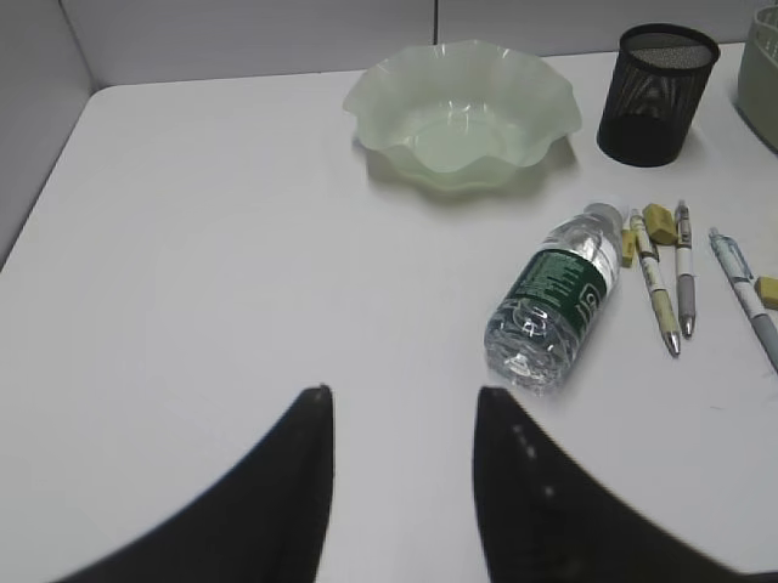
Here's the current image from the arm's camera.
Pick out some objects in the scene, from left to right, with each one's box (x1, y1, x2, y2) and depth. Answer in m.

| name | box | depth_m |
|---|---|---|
| pale green bowl | [344, 40, 581, 191] | 0.621 |
| plastic water bottle | [484, 203, 624, 395] | 0.371 |
| black mesh pen holder | [597, 24, 720, 166] | 0.497 |
| small yellow block | [621, 230, 637, 268] | 0.481 |
| pen | [630, 210, 681, 357] | 0.425 |
| small yellow block | [643, 204, 677, 245] | 0.485 |
| pen | [675, 200, 697, 338] | 0.441 |
| pen | [709, 228, 778, 372] | 0.463 |
| gray-green container | [738, 6, 778, 149] | 0.567 |
| small yellow block | [755, 277, 778, 310] | 0.439 |

